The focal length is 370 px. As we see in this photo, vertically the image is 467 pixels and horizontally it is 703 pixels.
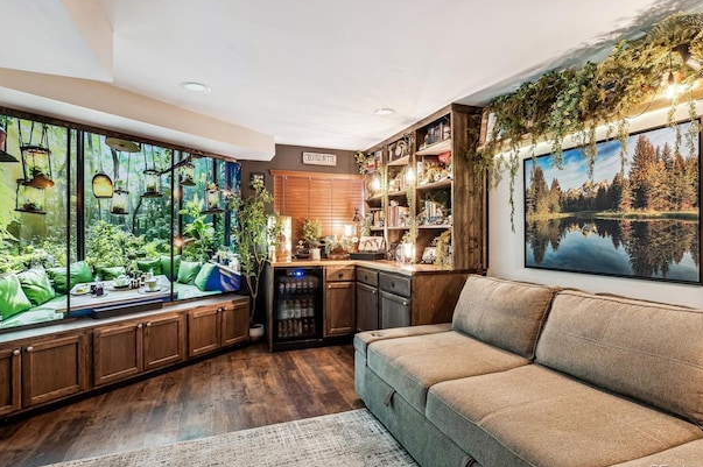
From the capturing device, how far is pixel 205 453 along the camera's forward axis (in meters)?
2.30

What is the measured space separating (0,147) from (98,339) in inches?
64.1

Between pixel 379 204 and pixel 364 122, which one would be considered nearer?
pixel 364 122

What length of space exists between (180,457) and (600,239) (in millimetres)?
3007

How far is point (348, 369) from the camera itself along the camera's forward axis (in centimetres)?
372

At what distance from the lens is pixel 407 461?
2.21 meters

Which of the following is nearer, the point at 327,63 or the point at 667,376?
the point at 667,376

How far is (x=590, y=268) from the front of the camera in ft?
8.40

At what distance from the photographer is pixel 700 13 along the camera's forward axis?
1.89 m

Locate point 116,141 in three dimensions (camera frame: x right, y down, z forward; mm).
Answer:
(-2186, -856, 3466)

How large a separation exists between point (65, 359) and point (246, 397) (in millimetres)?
1420

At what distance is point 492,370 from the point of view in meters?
2.18

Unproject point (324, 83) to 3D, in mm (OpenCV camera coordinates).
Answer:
(-211, -1181, 2926)

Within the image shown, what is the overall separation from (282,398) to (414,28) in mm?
2854

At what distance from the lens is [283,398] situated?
10.1ft

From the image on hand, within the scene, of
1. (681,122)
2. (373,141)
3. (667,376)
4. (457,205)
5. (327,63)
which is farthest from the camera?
(373,141)

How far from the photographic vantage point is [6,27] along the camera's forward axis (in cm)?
172

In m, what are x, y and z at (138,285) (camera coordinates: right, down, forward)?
(-2.14, 0.52, 3.74)

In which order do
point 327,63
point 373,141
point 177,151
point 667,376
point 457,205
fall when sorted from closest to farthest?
point 667,376 < point 327,63 < point 457,205 < point 177,151 < point 373,141

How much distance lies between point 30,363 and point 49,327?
33 cm

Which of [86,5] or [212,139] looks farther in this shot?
[212,139]

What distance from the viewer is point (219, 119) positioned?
3861 millimetres

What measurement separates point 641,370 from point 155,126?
382cm
